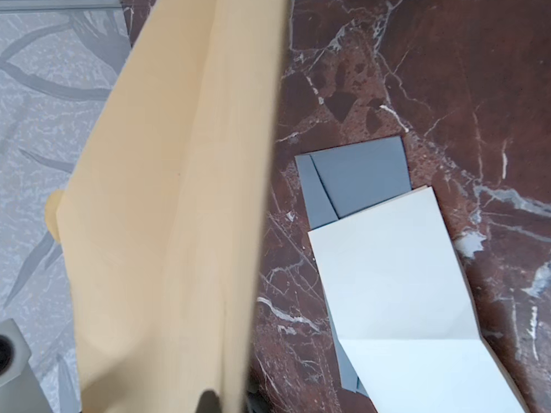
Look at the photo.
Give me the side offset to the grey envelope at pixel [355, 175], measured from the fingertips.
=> right: 10.8cm
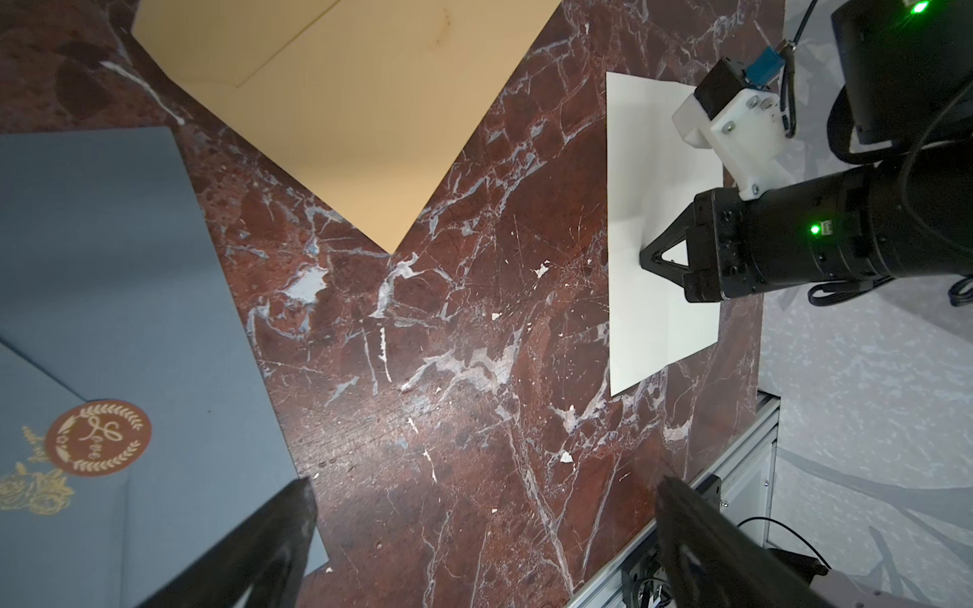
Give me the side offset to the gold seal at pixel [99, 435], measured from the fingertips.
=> left: 15.8cm
